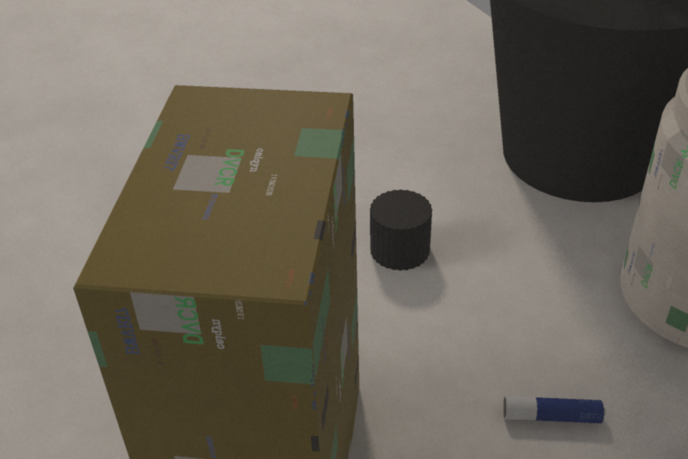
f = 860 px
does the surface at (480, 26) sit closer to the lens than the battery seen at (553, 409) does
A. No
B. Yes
A
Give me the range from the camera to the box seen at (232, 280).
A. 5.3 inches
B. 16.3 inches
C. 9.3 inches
C
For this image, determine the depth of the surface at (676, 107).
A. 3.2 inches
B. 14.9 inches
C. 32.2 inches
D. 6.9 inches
B
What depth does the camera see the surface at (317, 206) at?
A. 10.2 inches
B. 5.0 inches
A
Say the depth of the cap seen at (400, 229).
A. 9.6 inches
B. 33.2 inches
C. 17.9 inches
C
